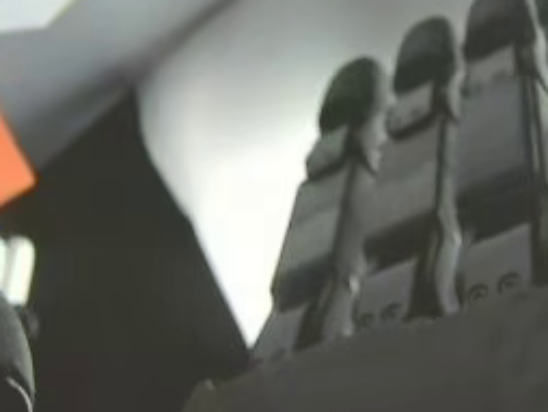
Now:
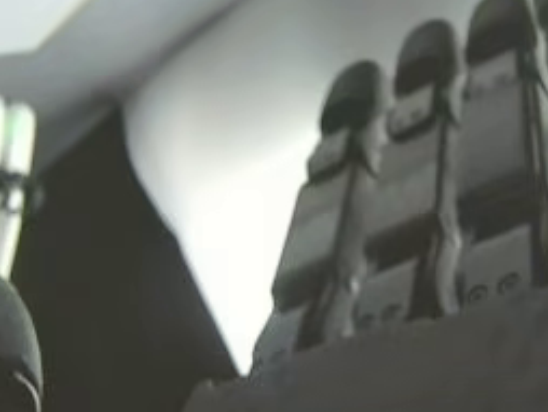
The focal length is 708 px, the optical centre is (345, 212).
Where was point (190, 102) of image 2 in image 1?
[204, 85]
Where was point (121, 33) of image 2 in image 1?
[133, 13]
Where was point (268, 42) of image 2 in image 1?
[282, 23]
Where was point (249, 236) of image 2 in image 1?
[262, 220]
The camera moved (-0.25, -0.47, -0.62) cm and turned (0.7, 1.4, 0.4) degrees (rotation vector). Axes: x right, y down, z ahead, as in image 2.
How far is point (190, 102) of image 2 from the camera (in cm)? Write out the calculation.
Same point in image 1: (204, 85)
Lens distortion: small
Without the rotation = (204, 85) rotated by (-0.7, -1.4, -0.4) degrees = (185, 94)
Parallax in y = 94 - 102 = -8 px, too small to triangulate
Depth ≈ 48.8 cm
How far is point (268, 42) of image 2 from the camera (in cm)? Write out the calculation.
Same point in image 1: (282, 23)
Lens distortion: small
Without the rotation = (282, 23) rotated by (-0.7, -1.4, -0.4) degrees = (263, 32)
Parallax in y = 32 - 42 = -10 px
Pixels from centre = 32 - 212 = -180 px
Depth = (focal length × move down - pixels from centre × move ahead) / parallax = (708 × (-0.47) - (-180) × (-0.62)) / (-10) = (-332.76 - 111.6) / (-10) = -444.36 / (-10) = 44.4 cm
